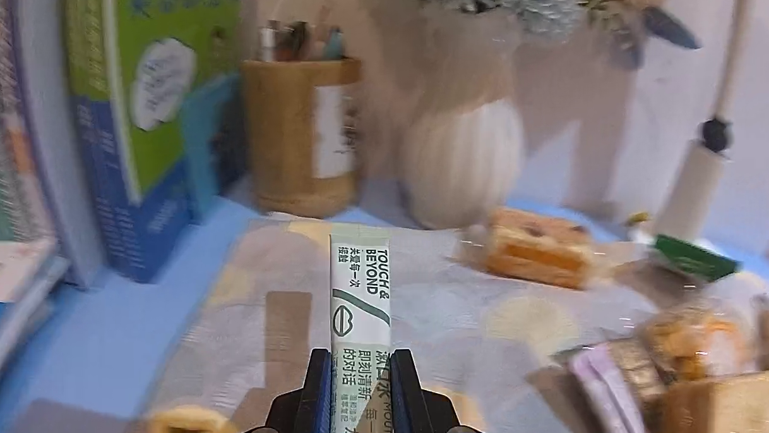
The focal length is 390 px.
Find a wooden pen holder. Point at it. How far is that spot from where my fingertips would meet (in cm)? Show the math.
Where the fingertips would meet: at (350, 360), depth: about 13.1 cm
Wooden pen holder: at (303, 137), depth: about 26.1 cm
Forward = object depth - fingertip depth = 26.1 - 13.1 = 13.0 cm
Right of the fingertips: about -3.4 cm
Down from the fingertips: about -12.1 cm
Straight-line distance = sqrt(forward^2 + right^2 + down^2) = sqrt(13.0^2 + (-3.4)^2 + (-12.1)^2) = 18.1 cm
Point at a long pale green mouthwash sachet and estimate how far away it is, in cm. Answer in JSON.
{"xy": [359, 294], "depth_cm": 13.4}
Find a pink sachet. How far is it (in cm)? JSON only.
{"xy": [610, 402], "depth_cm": 13.5}
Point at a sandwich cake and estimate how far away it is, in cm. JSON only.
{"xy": [533, 248], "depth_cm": 21.9}
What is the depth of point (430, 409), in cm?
8.9
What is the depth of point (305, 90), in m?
0.241
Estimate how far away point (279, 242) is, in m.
0.249
